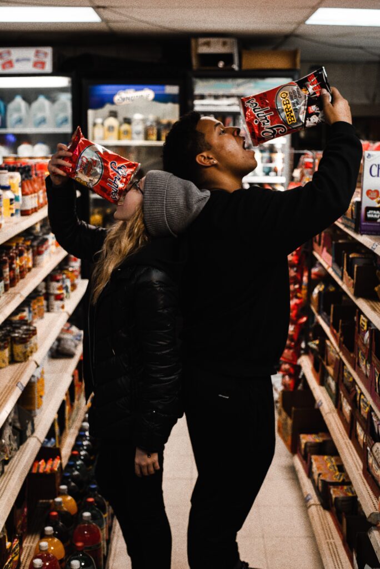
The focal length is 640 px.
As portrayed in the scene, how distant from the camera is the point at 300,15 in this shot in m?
4.70

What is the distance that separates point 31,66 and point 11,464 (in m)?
4.08

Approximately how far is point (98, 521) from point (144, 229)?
1.48 m

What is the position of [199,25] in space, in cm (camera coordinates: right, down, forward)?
(8, -212, 524)

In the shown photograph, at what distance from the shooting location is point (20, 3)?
4.39 metres

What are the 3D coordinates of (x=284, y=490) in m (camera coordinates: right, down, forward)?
(0.54, 1.18, 3.67)

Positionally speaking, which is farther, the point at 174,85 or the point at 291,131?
the point at 174,85

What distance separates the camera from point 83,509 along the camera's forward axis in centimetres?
284

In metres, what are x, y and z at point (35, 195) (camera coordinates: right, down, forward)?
(-0.80, -0.46, 3.31)

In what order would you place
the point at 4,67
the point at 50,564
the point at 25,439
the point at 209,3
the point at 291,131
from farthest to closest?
the point at 4,67 → the point at 209,3 → the point at 25,439 → the point at 50,564 → the point at 291,131

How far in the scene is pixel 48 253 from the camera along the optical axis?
3.84 meters

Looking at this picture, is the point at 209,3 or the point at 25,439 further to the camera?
the point at 209,3

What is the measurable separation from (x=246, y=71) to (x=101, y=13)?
146 cm

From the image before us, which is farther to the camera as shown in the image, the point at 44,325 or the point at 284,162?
the point at 284,162

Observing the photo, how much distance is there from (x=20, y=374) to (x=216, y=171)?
53.7 inches

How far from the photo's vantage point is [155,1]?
13.8 feet

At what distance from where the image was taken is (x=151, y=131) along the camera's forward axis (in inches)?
239

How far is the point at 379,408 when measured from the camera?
2350 millimetres

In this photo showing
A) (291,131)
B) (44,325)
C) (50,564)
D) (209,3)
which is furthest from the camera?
(209,3)

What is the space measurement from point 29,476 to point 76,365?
4.39ft

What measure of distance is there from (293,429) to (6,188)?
224 centimetres

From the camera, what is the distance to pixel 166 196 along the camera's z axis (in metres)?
1.87

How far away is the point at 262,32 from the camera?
219 inches
